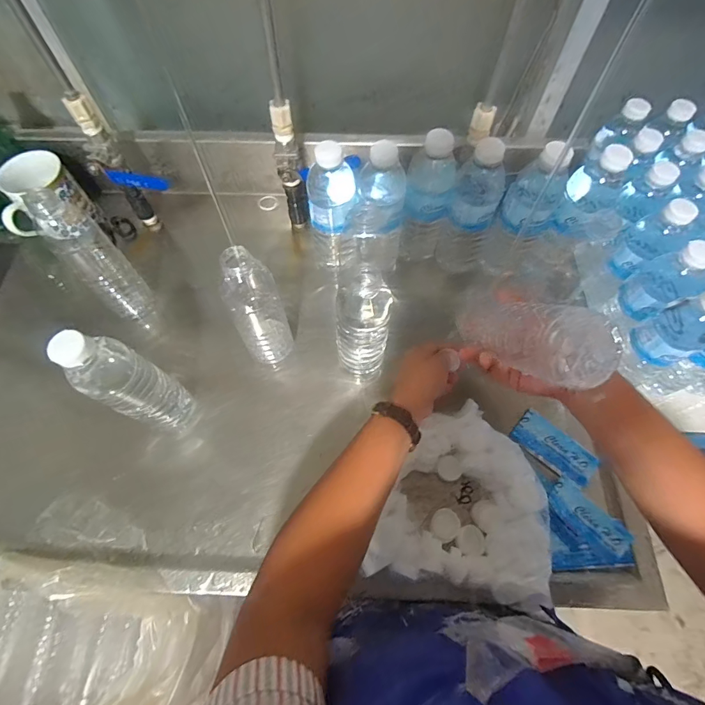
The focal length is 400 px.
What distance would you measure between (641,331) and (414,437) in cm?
31.2

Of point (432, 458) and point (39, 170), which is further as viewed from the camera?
point (39, 170)

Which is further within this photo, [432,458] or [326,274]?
[326,274]

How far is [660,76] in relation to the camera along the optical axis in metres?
0.792

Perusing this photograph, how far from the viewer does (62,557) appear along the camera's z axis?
0.456m

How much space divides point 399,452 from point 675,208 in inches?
16.58

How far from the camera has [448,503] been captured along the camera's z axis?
0.483 metres

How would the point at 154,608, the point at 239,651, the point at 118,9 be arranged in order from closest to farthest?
the point at 239,651 → the point at 154,608 → the point at 118,9

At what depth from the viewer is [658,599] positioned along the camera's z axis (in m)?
0.435

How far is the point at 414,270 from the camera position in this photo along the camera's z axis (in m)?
0.610

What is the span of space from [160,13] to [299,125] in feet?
0.766

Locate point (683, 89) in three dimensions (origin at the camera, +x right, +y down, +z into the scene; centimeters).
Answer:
(65.0, -51.7, 78.3)

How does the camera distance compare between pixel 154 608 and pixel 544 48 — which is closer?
pixel 154 608

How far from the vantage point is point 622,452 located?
358 mm

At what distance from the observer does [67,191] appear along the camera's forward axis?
0.599 metres

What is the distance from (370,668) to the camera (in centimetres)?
27.7

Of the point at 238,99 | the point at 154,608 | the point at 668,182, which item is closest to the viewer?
the point at 154,608

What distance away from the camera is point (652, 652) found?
3.656ft

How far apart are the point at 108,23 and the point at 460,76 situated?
0.541 m

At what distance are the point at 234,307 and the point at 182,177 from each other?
38.5 cm

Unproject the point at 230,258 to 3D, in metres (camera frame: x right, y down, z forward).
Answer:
(-0.120, -0.093, 0.392)

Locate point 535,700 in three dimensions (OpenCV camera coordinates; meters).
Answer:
(0.090, 0.170, 0.196)

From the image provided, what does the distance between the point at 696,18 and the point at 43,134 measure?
1.119 metres
